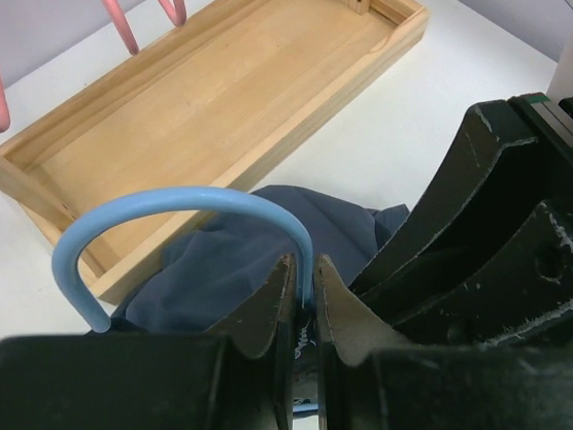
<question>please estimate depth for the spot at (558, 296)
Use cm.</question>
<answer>The depth is 8.5 cm.</answer>
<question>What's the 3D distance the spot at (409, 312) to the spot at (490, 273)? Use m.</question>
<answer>It comes to 0.046 m.</answer>
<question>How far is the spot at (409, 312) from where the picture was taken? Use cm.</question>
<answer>I'd say 14.5 cm.</answer>
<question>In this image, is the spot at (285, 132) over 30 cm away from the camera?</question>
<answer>yes</answer>
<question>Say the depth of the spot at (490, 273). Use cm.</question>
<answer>10.5 cm.</answer>
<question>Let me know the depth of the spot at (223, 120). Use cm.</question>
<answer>55.2 cm.</answer>
